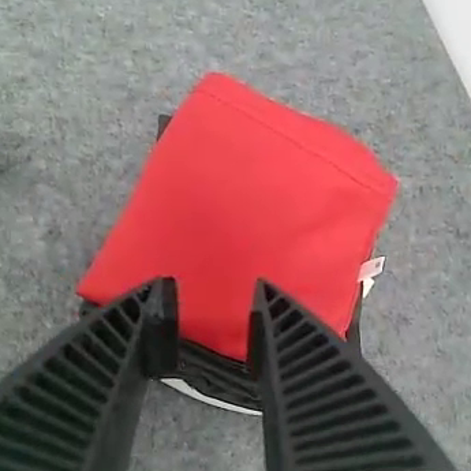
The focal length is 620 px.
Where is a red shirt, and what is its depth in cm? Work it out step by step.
Pixel: (242, 197)
Edge pixels: (139, 179), (358, 281)
Size in pixels = sqrt((358 - 139)^2 + (281 - 179)^2) = 242 px
Real size: about 13.6 cm
Depth = focal length * real size / size in pixels = 620 * 13.6 / 242 = 34.8 cm
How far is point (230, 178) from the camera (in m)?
0.36
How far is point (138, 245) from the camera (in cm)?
32.9
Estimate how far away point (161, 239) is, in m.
0.33
